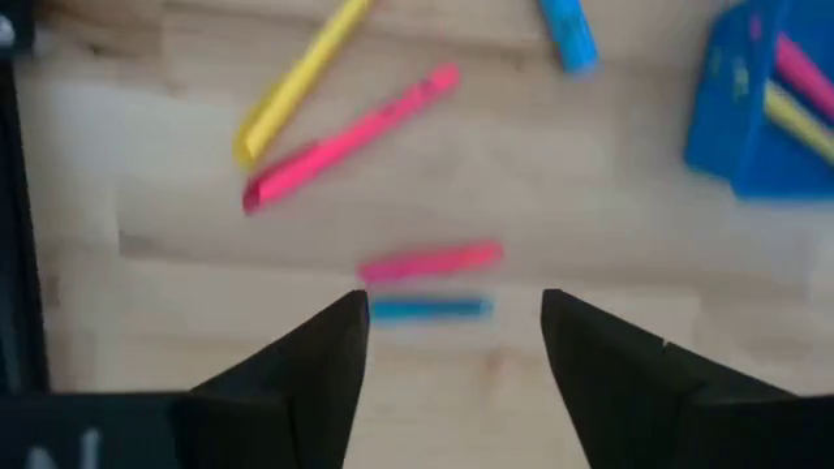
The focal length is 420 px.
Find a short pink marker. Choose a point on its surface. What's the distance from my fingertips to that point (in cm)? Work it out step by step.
Where the fingertips would meet: pixel (459, 312), depth: about 11.0 cm
Short pink marker: pixel (476, 255), depth: about 25.6 cm
Forward = object depth - fingertip depth = 25.6 - 11.0 = 14.6 cm
Right of the fingertips: about 2.4 cm
Down from the fingertips: about -0.8 cm
Straight-line distance = sqrt(forward^2 + right^2 + down^2) = sqrt(14.6^2 + 2.4^2 + (-0.8)^2) = 14.8 cm
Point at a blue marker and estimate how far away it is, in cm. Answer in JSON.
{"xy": [577, 50], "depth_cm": 22.1}
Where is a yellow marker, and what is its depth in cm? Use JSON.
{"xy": [274, 111], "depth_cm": 21.7}
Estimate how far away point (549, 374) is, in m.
0.289
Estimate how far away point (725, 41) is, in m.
0.222
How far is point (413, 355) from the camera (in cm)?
27.3
